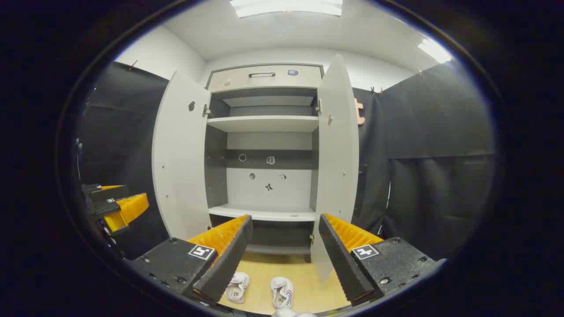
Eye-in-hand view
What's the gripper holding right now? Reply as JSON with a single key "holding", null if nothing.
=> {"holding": null}
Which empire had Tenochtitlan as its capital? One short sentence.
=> Tenochtitlan was the capital of the Aztec Empire.
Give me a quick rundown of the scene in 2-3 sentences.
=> A tall light-coloured cabinet stands with both doors open, showing mostly empty shelves and a drawer at the top. A pair of white shoes sits on the floor in front of it, and black curtains or sheets hang on both sides. Black and orange gripper fingers reach in from the bottom of the view.
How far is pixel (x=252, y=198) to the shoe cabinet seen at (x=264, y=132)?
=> Around 44.3 centimetres.
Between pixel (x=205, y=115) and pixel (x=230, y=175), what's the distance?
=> Close to 42.7 centimetres.
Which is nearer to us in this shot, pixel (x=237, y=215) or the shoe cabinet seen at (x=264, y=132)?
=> Pixel (x=237, y=215) is nearer the lens.
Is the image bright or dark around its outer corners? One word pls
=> Dark
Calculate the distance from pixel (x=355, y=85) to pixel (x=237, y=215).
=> approx 151.0 centimetres
